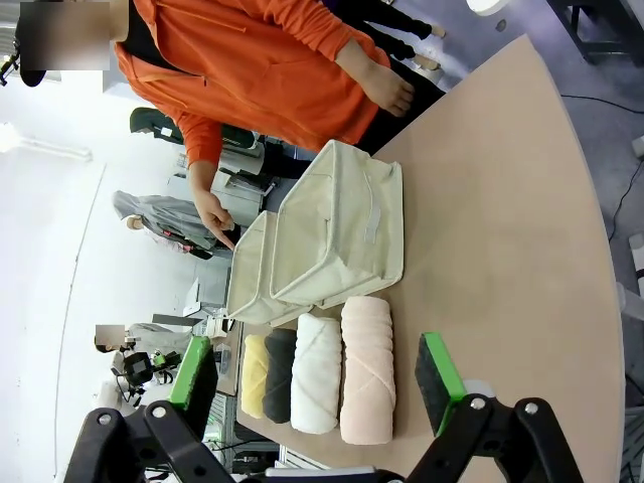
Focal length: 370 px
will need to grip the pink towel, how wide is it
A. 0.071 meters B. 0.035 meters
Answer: A
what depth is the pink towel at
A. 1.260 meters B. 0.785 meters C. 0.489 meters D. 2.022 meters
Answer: C
